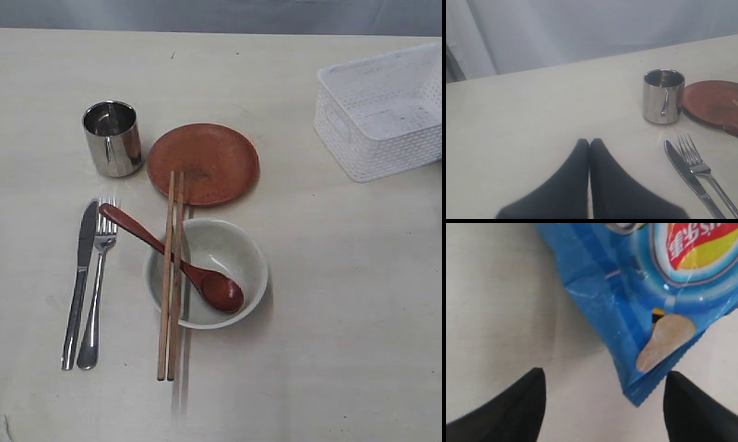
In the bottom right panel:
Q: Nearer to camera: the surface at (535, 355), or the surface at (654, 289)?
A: The surface at (654, 289)
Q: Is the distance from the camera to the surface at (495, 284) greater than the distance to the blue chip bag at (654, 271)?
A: Yes
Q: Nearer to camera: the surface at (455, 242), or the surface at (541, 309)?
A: The surface at (455, 242)
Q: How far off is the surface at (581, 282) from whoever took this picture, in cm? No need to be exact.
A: Around 11 centimetres
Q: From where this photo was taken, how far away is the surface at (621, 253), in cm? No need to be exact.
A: Around 10 centimetres
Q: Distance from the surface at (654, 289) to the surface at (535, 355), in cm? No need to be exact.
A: Around 7 centimetres
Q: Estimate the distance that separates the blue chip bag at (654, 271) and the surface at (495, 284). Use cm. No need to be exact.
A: Around 7 centimetres
